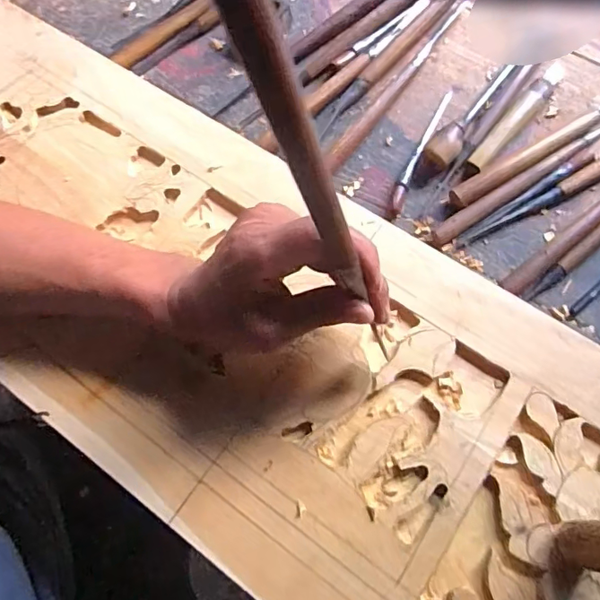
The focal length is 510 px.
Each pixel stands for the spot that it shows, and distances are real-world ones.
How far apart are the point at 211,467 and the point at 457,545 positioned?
166 mm

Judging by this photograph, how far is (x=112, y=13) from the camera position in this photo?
1.873ft

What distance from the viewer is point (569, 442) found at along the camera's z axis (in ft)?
1.085

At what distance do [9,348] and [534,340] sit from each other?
14.40 inches

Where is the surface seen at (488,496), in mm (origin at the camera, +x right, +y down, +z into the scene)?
(121, 125, 331)

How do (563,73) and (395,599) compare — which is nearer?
(395,599)

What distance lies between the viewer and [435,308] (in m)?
0.365

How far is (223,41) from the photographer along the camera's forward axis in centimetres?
54.0

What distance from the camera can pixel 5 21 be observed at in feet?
1.642

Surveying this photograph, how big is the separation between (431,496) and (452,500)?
13mm

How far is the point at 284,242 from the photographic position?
0.271m

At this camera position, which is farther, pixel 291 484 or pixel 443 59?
pixel 443 59

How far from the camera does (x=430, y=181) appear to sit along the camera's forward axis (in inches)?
18.00

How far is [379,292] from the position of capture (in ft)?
0.954

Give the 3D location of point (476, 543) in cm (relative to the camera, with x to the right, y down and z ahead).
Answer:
(11.2, 15.2, 32.9)

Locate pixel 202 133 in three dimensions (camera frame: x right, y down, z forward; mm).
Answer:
(-82, -143, 438)

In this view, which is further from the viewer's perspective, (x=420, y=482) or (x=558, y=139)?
(x=558, y=139)

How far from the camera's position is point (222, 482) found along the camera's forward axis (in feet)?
1.161

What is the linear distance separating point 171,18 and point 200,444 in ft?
1.438

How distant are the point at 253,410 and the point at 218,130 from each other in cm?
23.5

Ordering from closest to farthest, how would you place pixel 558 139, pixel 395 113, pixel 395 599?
pixel 395 599, pixel 558 139, pixel 395 113

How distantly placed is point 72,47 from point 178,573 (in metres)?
0.486

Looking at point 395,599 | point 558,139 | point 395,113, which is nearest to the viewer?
point 395,599
